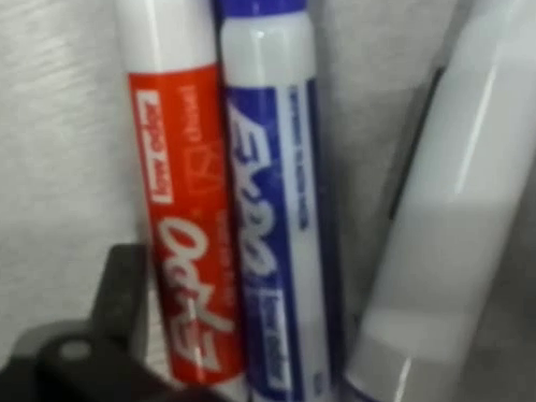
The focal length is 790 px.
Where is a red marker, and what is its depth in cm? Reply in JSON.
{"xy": [183, 210], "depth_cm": 14.7}
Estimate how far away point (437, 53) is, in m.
0.152
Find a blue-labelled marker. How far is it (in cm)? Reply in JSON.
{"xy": [273, 210], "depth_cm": 14.5}
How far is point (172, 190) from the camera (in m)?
0.146
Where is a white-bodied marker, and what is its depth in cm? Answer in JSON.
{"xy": [484, 104], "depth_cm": 13.7}
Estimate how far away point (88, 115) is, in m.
0.165
